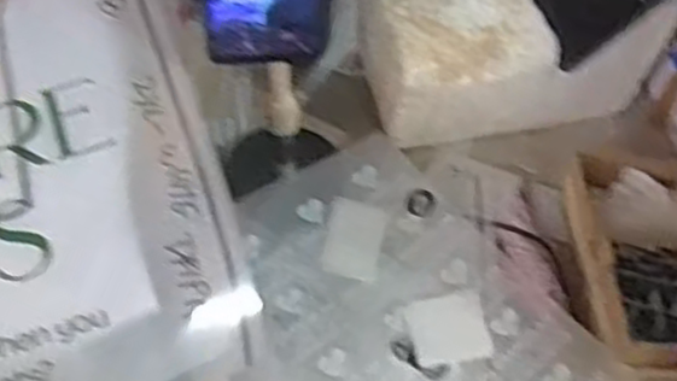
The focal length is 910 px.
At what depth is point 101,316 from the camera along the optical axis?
51.8 centimetres

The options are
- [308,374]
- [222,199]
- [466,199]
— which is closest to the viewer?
[222,199]

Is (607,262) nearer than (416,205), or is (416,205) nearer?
(607,262)

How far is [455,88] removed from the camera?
30.09 inches

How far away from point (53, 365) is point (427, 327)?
0.322m

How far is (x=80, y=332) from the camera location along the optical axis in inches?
20.15

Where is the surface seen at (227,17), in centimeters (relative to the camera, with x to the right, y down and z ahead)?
(-6.8, -10.7, 55.3)

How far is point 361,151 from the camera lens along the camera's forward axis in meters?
0.813

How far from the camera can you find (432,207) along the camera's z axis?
0.778m

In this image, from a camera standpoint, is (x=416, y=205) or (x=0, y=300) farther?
(x=416, y=205)

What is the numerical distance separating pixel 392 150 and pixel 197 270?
0.310 metres

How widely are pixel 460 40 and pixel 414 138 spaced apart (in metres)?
0.100

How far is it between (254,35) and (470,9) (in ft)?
0.889

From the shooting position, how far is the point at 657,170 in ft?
2.568

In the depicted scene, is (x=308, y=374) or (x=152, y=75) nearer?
(x=152, y=75)

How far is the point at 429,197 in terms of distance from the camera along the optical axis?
2.555 ft

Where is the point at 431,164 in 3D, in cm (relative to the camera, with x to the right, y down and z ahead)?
(8.2, -2.4, 80.9)

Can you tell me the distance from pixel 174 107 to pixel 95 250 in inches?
4.17

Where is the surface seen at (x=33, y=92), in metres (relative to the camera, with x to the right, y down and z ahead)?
(-0.196, -0.063, 0.578)

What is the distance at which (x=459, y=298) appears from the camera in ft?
2.440

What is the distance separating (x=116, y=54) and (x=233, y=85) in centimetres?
26.0

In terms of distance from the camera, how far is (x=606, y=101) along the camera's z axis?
80.7cm

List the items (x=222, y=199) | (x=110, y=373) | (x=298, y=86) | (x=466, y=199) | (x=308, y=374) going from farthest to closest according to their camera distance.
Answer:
(x=298, y=86), (x=466, y=199), (x=308, y=374), (x=222, y=199), (x=110, y=373)
